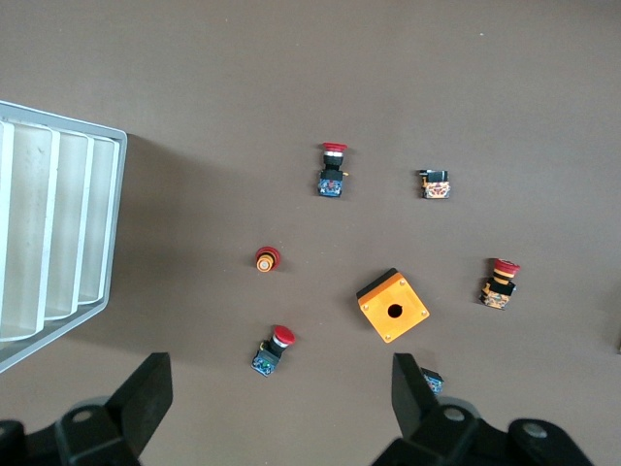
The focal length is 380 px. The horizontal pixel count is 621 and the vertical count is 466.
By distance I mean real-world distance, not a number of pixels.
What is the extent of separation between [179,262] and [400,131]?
1.318 feet

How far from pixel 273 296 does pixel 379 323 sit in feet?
0.578

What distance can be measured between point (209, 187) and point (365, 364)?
38.5 cm

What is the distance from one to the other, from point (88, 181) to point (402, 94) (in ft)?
1.515

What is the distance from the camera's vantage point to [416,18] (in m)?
0.544

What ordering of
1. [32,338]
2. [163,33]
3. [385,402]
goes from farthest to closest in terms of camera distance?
[385,402] → [163,33] → [32,338]

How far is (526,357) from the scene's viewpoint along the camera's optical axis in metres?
0.627

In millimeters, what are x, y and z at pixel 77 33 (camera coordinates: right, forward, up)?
(-348, 549, 300)

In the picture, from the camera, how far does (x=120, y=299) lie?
61.4 centimetres

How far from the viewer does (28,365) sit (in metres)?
0.633

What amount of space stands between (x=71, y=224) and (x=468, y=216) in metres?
0.574

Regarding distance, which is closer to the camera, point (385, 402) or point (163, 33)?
point (163, 33)

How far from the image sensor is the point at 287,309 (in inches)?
24.23

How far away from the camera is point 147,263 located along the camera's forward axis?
0.604 meters

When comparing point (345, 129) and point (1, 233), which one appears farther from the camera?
point (345, 129)

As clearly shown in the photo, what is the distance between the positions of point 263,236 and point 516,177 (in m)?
0.405

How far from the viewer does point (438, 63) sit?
554mm

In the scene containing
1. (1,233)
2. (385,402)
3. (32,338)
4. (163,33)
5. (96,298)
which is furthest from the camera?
(385,402)

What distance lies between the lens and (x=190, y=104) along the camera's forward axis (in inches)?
22.23

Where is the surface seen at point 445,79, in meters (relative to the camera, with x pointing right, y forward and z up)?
(0.198, 0.557, 0.236)

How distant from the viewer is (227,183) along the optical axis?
0.583m

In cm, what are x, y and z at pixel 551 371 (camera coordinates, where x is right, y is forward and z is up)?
(40.4, 63.1, -22.7)
